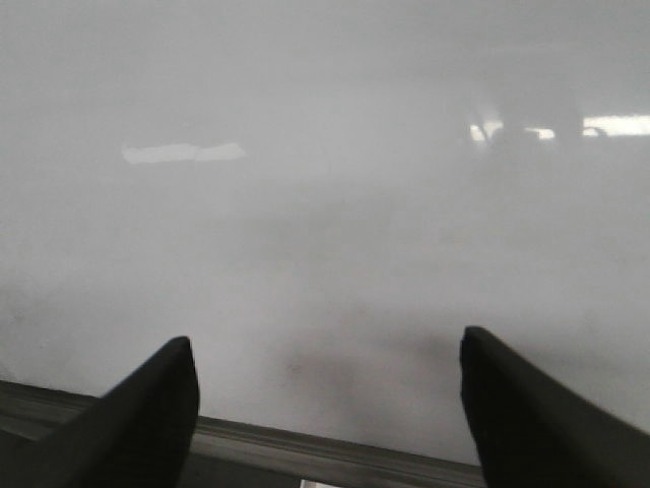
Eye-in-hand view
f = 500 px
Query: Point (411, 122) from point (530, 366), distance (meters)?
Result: 0.101 m
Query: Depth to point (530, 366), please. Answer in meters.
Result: 0.096 m
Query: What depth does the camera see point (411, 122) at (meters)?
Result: 0.173 m
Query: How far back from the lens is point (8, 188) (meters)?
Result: 0.239 m
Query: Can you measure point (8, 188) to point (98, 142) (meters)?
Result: 0.057 m
